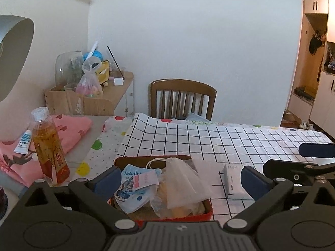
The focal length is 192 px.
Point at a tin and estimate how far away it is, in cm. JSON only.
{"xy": [208, 204], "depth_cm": 32.2}
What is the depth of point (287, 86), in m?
1.413
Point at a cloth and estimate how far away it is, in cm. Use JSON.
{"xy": [234, 141], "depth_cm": 64.8}
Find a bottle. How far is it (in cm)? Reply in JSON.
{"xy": [49, 146], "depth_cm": 34.2}
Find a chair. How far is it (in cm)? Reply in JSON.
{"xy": [182, 97], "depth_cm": 133.7}
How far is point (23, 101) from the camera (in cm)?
55.0
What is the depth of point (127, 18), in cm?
111.3
